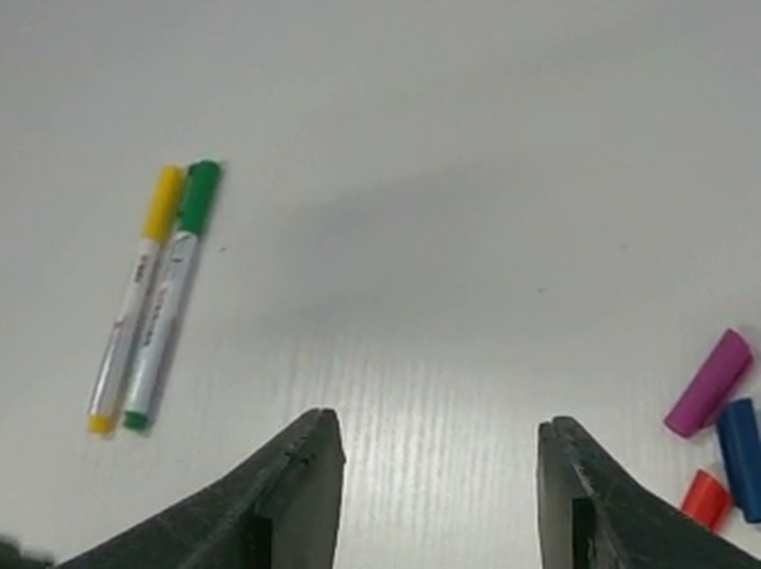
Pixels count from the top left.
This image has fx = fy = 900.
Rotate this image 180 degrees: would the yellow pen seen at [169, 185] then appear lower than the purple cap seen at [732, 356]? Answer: Yes
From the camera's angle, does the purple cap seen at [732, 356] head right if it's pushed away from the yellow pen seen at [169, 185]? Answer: Yes
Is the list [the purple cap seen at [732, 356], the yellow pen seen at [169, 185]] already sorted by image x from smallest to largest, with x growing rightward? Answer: No
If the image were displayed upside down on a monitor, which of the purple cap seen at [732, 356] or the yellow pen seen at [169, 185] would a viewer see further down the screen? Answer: The yellow pen
